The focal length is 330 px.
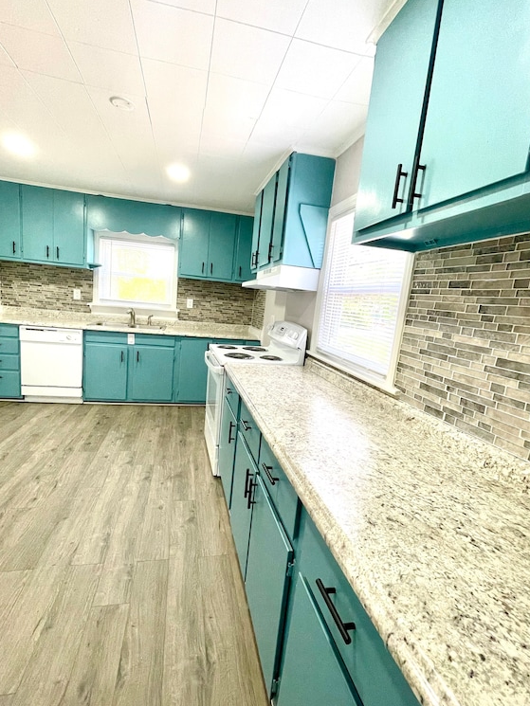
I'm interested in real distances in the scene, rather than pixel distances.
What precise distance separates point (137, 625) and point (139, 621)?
0.02 meters

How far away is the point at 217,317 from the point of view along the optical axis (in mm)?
4534

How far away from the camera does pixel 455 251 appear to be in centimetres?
127

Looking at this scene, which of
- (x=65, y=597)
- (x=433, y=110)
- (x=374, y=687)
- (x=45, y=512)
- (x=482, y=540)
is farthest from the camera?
(x=45, y=512)

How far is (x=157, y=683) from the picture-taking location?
113 centimetres

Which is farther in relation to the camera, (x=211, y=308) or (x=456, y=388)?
(x=211, y=308)

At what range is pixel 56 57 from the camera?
1.53 metres

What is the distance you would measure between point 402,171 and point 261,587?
1.48 metres

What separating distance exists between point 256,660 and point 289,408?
96 centimetres

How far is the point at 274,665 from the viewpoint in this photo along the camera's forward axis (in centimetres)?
102

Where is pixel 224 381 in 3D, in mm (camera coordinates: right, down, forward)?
(-280, 191, 2223)

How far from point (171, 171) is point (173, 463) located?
2545 millimetres

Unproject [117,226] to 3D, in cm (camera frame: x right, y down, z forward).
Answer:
(-175, -150, 382)

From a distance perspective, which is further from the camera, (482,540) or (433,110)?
(433,110)

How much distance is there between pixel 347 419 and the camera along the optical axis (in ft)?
4.55

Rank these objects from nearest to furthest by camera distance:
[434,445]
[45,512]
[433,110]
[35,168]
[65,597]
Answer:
[433,110]
[434,445]
[65,597]
[45,512]
[35,168]

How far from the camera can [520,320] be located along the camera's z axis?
1008mm

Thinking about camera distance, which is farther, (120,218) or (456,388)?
(120,218)

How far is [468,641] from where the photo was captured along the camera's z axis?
1.51 ft

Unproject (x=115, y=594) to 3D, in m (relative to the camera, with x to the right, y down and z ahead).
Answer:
(-0.67, 1.08, 1.44)

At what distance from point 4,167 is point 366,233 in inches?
146

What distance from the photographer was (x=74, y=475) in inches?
90.6

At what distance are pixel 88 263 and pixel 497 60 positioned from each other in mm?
4030
